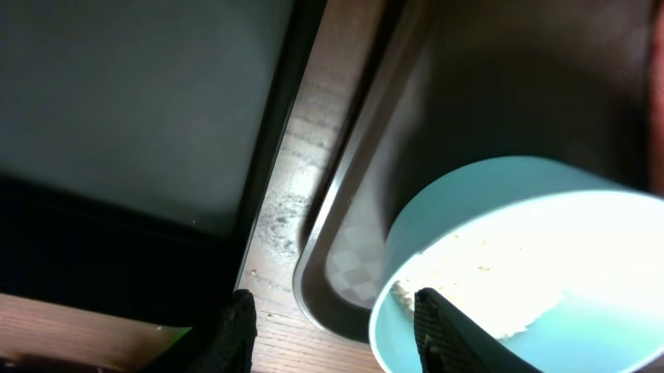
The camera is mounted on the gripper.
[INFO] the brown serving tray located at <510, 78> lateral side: right
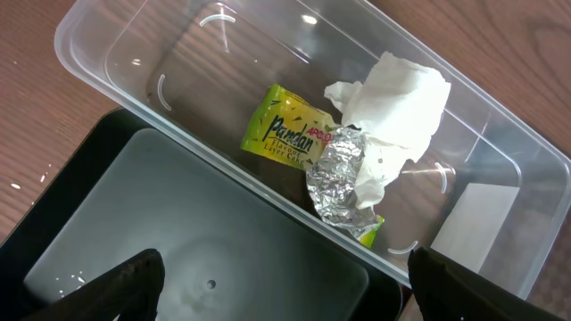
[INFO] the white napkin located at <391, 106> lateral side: right
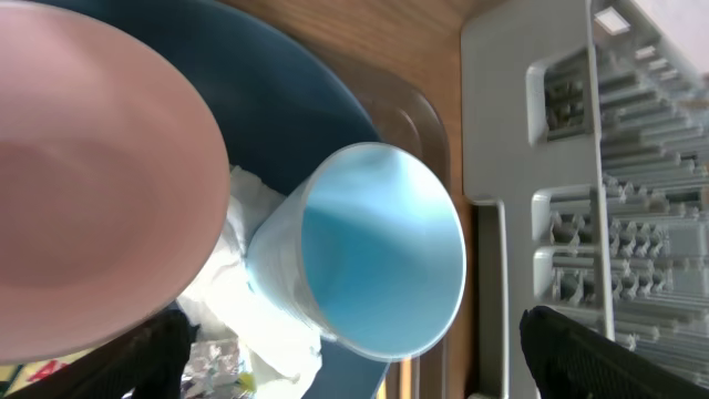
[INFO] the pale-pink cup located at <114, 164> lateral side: left
